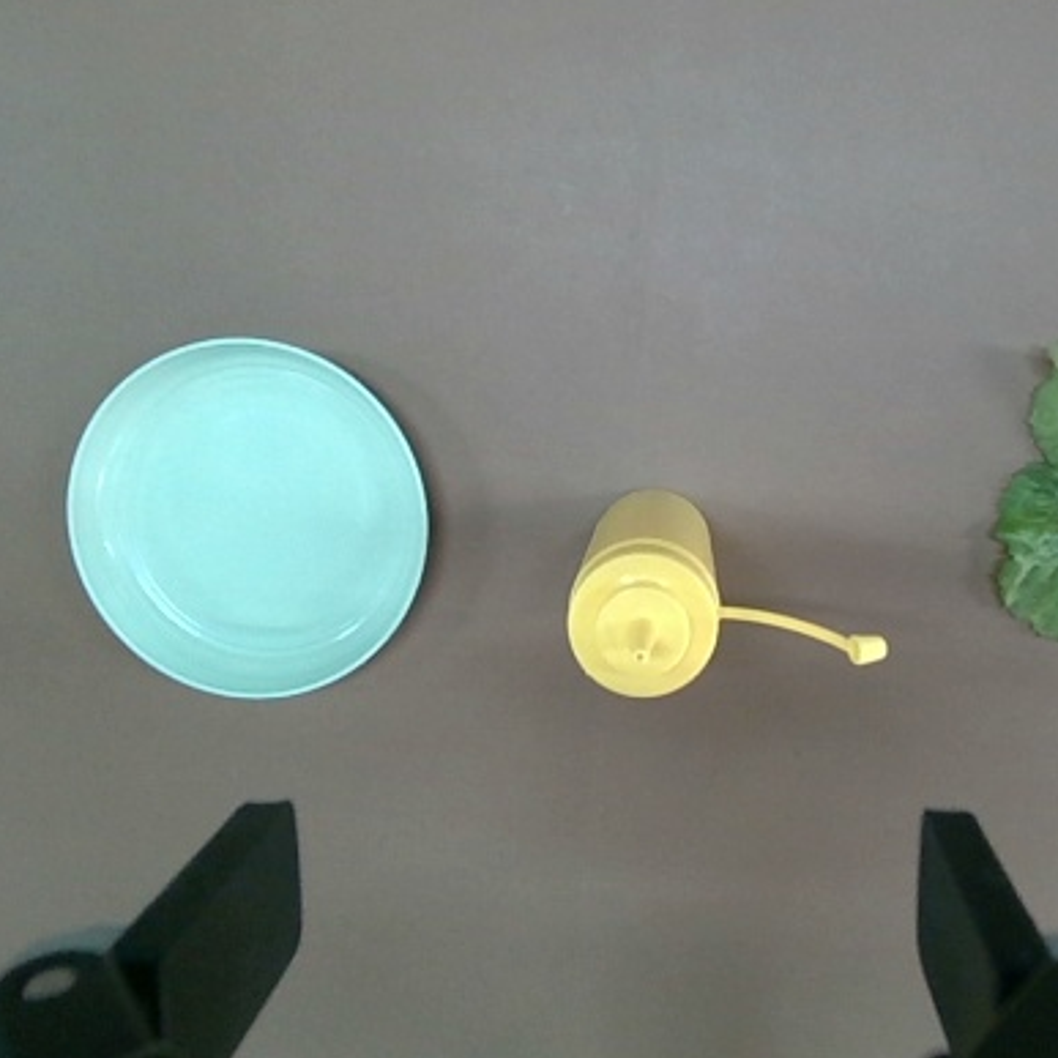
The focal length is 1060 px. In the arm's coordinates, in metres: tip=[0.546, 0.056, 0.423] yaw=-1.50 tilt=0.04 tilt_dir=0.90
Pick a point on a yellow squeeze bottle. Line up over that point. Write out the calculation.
Yellow squeeze bottle: pixel (641, 594)
Spot straight below the gripper: (688, 491)
Offset right in the picture ≈ -0.016 m
Offset up in the picture ≈ -0.021 m
Picture right, in the arm's axes = (cos(yaw), sin(yaw)) = (cos(-1.50), sin(-1.50)) = (0.071, -0.997)
Picture up, in the arm's axes = (-sin(yaw), cos(yaw)) = (0.997, 0.071)
Move = offset right × picture right + offset up × picture up = -0.016 × (0.071, -0.997) + (-0.021) × (0.997, 0.071) = (-0.022, 0.014) m
Target = tip + move = (0.546, 0.056) + (-0.022, 0.014) = (0.524, 0.070) m
Length of the move = √((-0.022)² + 0.014²) = 0.026 m
Lined up before the move (within 0.02 m)? 0.026 ≥ 0.02, so no
